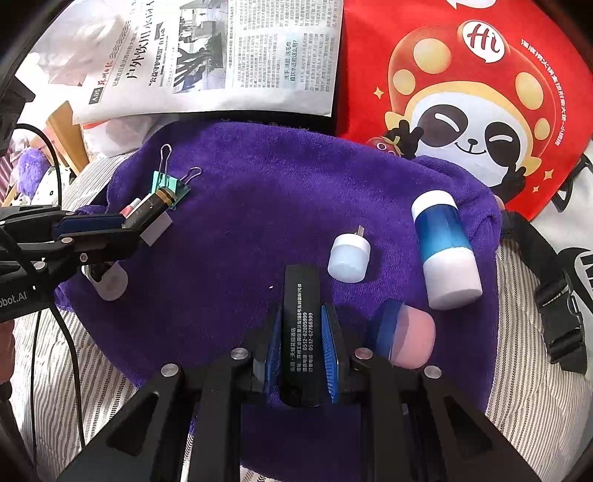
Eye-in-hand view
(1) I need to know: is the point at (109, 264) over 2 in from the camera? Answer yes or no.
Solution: Yes.
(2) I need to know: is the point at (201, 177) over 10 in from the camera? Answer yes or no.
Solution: No.
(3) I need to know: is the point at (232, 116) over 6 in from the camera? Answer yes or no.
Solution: Yes.
